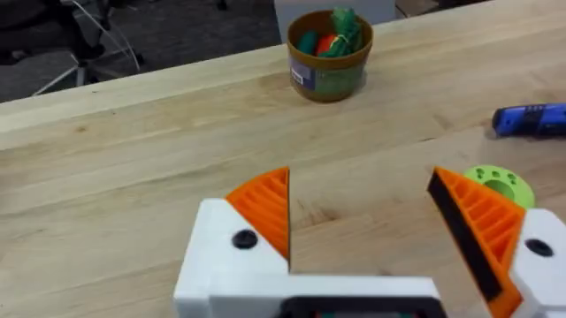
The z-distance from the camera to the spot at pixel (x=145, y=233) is 48.6 cm.
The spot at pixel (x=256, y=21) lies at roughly 200.8 cm from the camera.
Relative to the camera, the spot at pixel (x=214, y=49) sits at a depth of 194.4 cm.
